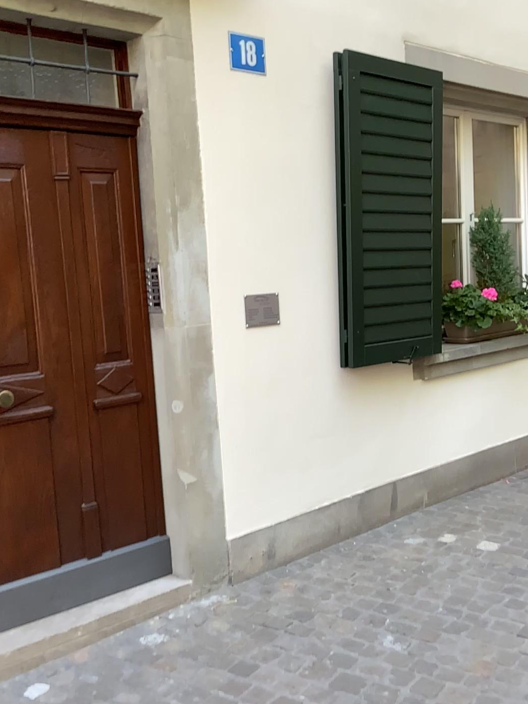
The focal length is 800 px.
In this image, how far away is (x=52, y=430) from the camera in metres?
3.17

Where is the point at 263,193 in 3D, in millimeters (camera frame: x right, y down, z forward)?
(-2, -718, 3646)

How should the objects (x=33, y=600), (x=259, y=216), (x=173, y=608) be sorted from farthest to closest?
(x=259, y=216) → (x=173, y=608) → (x=33, y=600)

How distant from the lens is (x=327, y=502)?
3.97m

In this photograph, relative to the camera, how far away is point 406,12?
14.0 ft

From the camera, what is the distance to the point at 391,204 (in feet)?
13.3

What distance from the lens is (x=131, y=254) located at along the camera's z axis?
3391 mm

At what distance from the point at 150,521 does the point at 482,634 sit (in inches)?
56.5

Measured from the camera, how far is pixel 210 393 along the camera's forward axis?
345cm

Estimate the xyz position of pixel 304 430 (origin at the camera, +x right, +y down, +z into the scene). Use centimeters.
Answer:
(20, 38, 387)

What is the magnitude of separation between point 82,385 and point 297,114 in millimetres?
1607

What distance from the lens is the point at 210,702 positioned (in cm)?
262

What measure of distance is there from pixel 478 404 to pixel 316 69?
87.9 inches

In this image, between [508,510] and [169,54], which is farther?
[508,510]

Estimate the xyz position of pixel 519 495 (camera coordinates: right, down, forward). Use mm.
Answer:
(1474, 825, 4592)

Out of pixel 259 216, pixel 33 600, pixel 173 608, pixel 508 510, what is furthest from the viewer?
pixel 508 510

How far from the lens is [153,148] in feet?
10.9

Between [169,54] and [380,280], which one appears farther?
[380,280]

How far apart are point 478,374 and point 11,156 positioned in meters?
3.02

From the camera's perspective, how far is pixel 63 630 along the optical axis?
3.03m

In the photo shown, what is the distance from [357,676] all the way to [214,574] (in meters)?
0.96

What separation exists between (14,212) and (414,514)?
2.63 metres

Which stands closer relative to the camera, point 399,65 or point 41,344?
point 41,344
